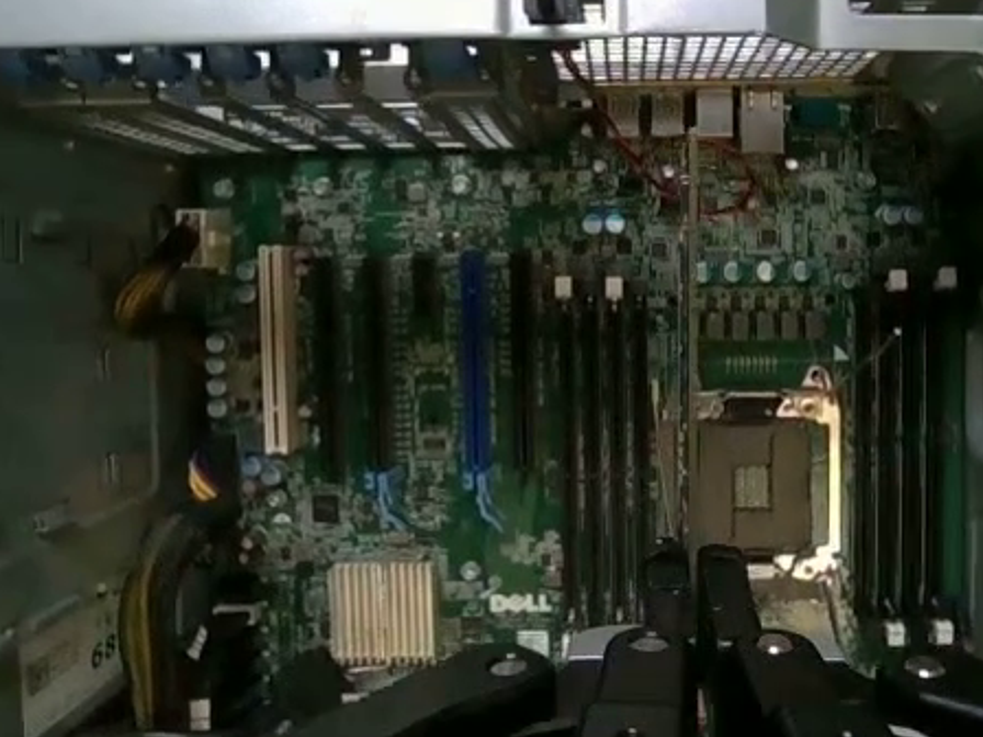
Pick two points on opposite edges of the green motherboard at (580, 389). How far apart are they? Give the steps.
Actual span ≈ 31.7 cm
Edge pixels: (216, 430), (955, 348)
Apparent span = √((955 - 216)² + (430 - 348)²) = 744 px
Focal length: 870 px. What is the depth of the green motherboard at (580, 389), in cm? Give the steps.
Depth = focal length × actual span / apparent span = 870 × 31.7 / 744 = 37.1 cm
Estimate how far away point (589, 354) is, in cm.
36.5
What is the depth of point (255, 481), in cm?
36.4
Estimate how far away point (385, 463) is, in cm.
36.5
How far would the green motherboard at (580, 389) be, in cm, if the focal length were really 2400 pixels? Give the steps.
Depth = focal length × actual span / apparent span = 2400 × 31.7 / 744 = 102.3 cm
